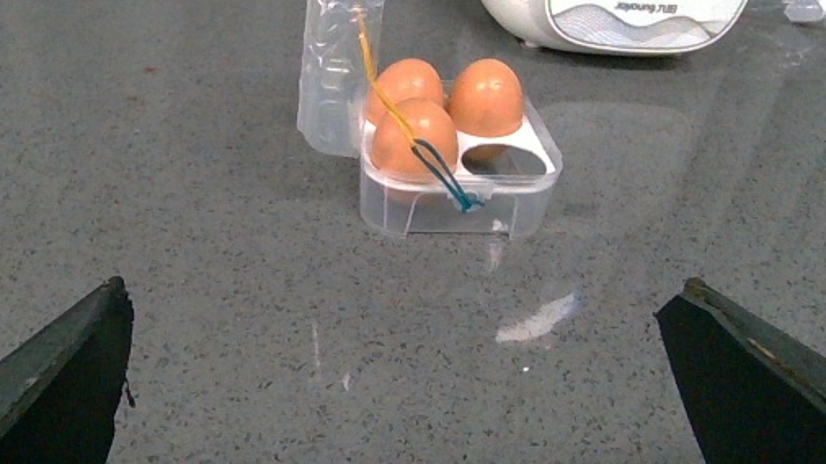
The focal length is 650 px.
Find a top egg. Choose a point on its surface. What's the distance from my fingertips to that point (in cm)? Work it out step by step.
Where the fingertips would meet: pixel (395, 302), depth ≈ 10.2 cm
Top egg: pixel (487, 102), depth ≈ 34.5 cm
Ahead = object depth - fingertip depth = 34.5 - 10.2 = 24.3 cm
Right of the fingertips ≈ 7.0 cm
Down from the fingertips ≈ -5.5 cm
Straight-line distance = sqrt(ahead^2 + right^2 + down^2) = sqrt(24.3^2 + 7.0^2 + (-5.5)^2) = 25.9 cm
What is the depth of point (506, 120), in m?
0.35
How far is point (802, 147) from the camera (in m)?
0.42
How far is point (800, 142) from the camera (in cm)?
42.8
